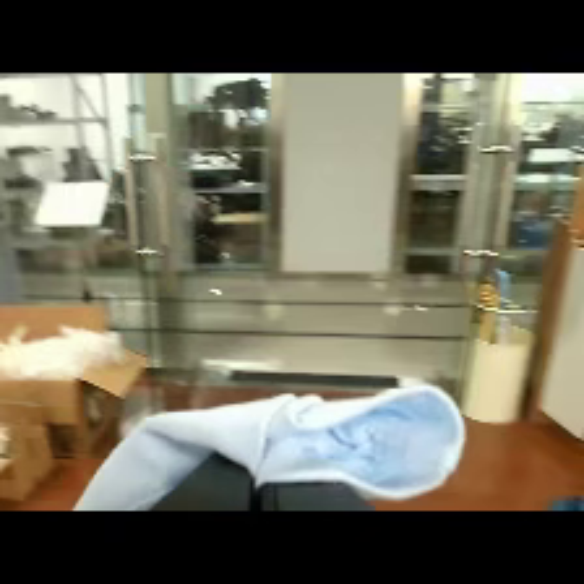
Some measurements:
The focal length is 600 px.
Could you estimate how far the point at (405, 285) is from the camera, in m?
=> Looks like 1.176 metres.
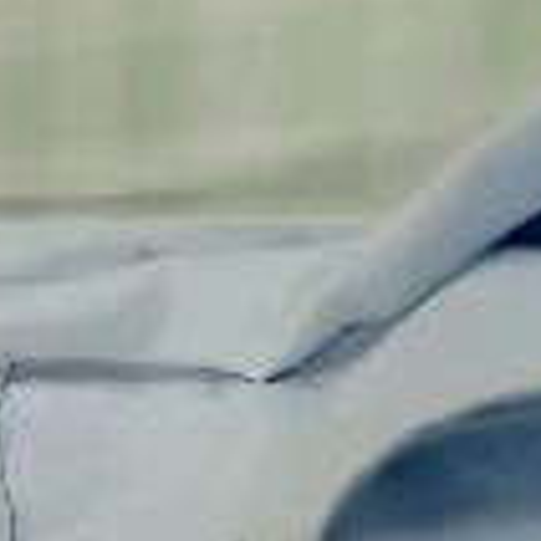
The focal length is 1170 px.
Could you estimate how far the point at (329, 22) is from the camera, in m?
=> Looks like 0.402 metres.
